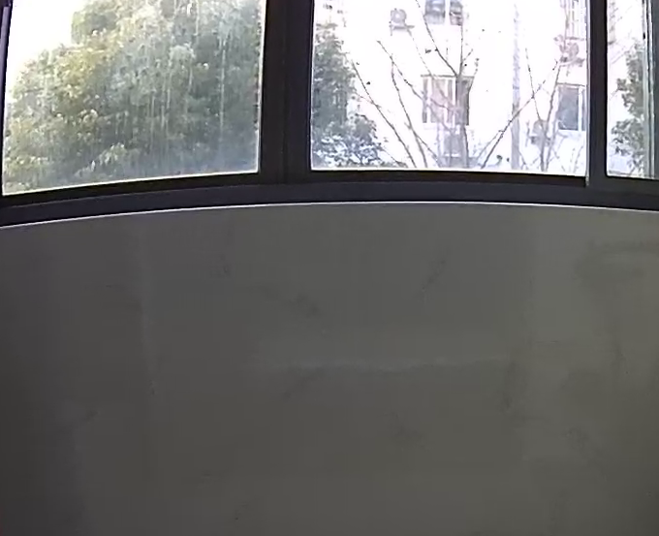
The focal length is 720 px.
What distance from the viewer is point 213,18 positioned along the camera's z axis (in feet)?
5.467

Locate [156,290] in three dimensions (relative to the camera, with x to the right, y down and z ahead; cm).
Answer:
(-37.0, 3.7, 152.8)

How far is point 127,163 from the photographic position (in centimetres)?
168.2

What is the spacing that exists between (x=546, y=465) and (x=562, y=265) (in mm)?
452

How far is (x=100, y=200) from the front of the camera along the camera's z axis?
63.71 inches

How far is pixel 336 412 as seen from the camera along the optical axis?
153.0 centimetres

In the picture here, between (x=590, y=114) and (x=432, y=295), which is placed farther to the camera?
(x=590, y=114)

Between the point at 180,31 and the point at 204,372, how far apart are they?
2.657 ft

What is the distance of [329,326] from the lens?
1.525 metres

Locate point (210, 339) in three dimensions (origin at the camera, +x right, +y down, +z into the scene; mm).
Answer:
(-253, 145, 1529)

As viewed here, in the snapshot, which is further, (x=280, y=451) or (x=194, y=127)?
(x=194, y=127)

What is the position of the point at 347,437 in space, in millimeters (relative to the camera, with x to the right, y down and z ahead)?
(36, 362, 1531)

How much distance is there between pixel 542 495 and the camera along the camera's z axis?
5.017 ft

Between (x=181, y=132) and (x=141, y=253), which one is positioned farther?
(x=181, y=132)

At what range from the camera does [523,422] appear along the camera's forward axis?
1524 millimetres

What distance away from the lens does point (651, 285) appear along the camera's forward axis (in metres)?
1.512

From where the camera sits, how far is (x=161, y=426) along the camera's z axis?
1.536 m

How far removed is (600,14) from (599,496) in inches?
46.11

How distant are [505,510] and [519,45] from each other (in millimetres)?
1098

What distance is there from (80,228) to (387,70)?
2.518 feet

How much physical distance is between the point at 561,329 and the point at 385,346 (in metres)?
0.386
